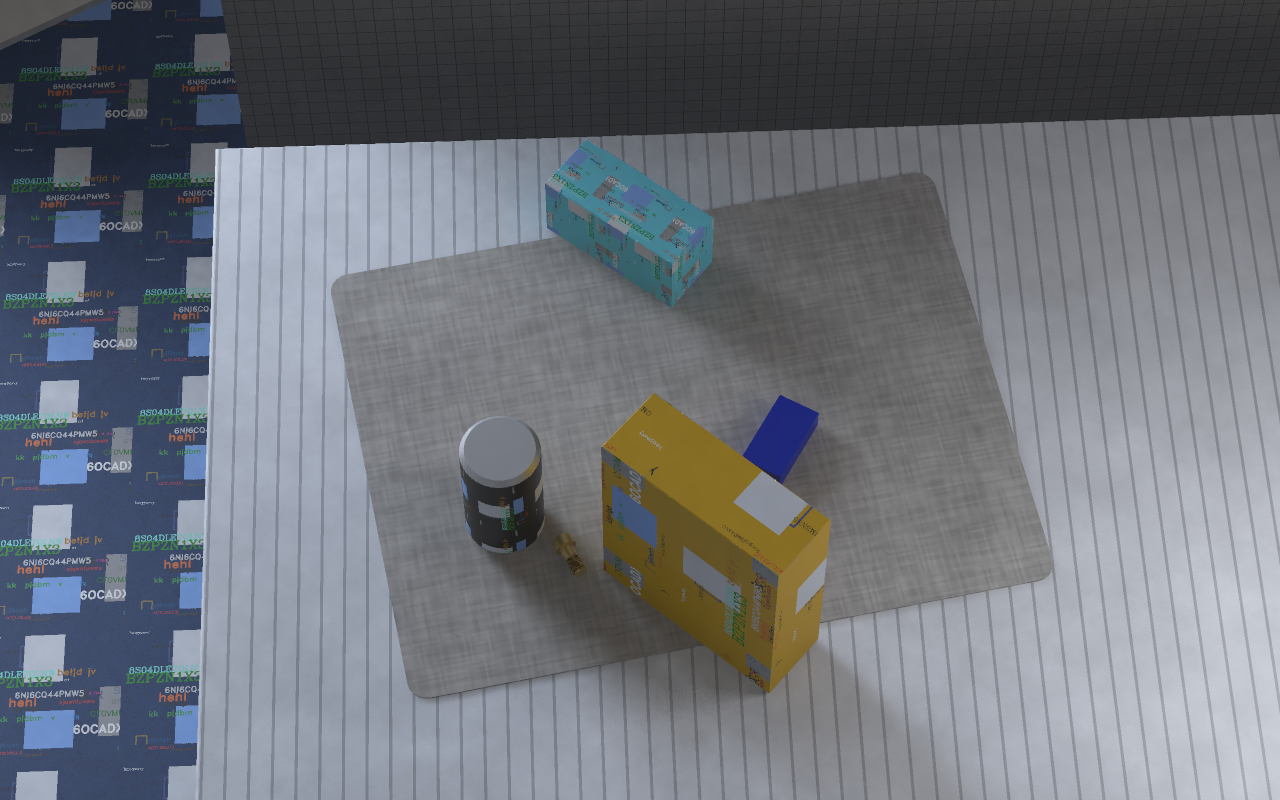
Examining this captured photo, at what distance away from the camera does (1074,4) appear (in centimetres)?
314.4

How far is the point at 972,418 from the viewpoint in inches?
108.64

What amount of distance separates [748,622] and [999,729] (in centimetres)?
23.2

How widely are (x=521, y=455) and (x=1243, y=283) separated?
0.68 metres

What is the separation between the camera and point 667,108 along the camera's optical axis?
3267 millimetres

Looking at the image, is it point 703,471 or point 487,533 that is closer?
point 703,471

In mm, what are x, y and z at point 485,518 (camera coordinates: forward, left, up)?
(2643, 126, -96)

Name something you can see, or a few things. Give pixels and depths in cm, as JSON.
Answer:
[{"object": "bolt", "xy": [569, 553], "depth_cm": 267.8}]

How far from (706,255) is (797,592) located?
41.0 centimetres

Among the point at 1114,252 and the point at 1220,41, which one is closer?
the point at 1114,252

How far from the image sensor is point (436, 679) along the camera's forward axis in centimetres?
263.6

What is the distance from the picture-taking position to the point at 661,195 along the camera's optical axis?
2.79 meters

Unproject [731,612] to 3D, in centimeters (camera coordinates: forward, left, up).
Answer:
(256.3, -7.2, -16.8)

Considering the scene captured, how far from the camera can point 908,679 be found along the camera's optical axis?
263.8cm

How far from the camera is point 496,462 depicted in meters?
2.60

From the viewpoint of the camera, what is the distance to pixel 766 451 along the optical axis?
2720mm

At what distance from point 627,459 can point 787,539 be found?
0.460ft

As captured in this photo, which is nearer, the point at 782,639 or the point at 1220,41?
the point at 782,639
